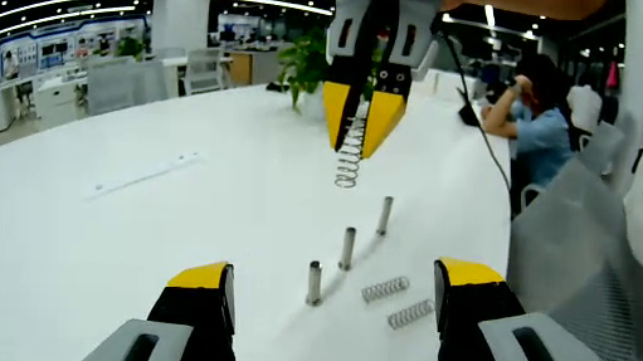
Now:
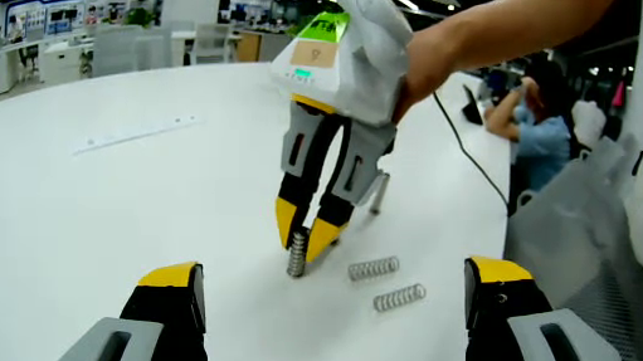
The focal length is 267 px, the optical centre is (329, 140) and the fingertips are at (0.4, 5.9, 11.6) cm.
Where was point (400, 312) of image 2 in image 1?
[413, 327]
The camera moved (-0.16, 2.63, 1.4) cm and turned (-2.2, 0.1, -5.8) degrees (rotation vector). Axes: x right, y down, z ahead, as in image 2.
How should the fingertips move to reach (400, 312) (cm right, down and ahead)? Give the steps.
In image 1: (413, 327)
Lens distortion: too large to triangulate
Estimated depth ≈ 20.5 cm
Right of the camera ≈ 6.7 cm
Down from the camera ≈ 16.1 cm
From the fingertips = (right, down, depth) − fingertips = (6.7, 16.1, 20.5) − (0.4, 5.9, 11.6) = (6.3, 10.2, 8.9) cm
If I closed now, would that point be between the fingertips? no
